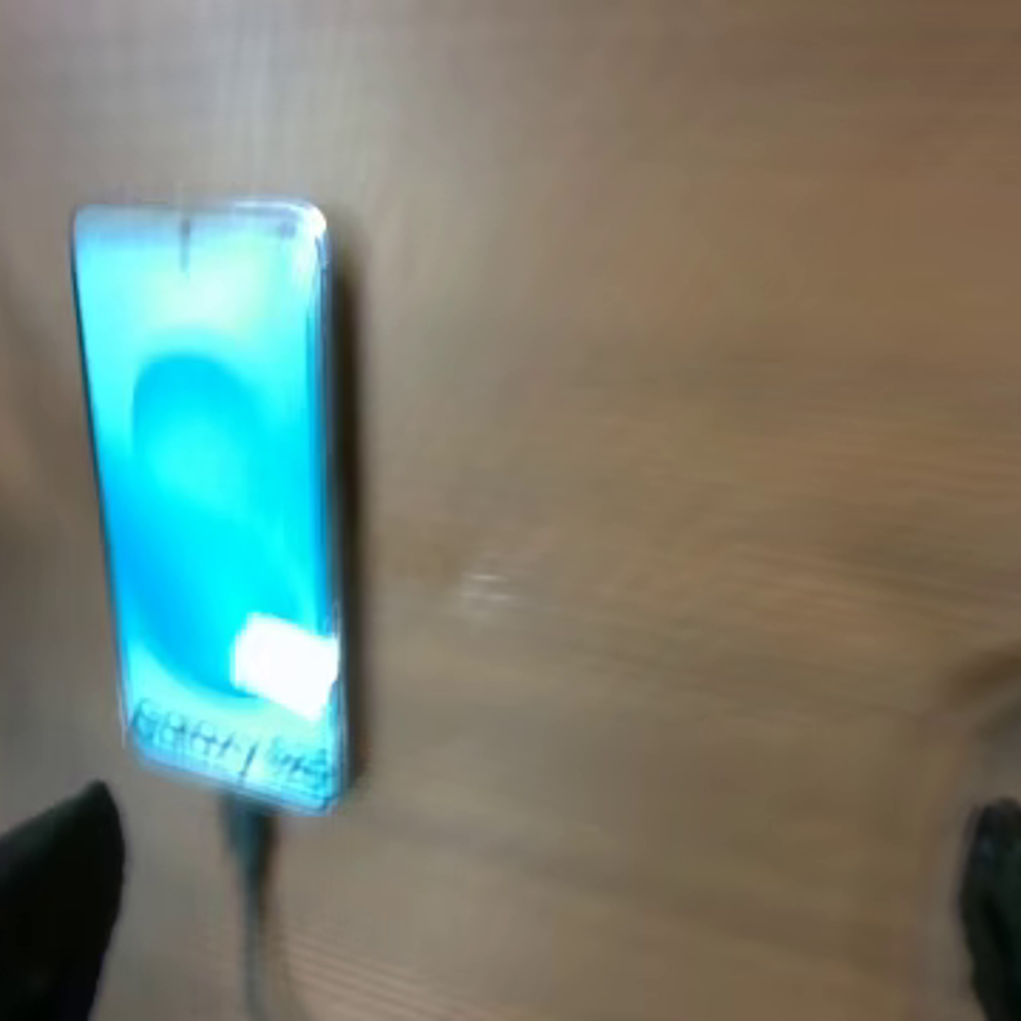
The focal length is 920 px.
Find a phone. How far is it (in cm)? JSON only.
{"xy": [202, 282], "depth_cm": 21.2}
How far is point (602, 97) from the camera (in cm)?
18.0
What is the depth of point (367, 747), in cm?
24.5
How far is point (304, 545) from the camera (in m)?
0.22
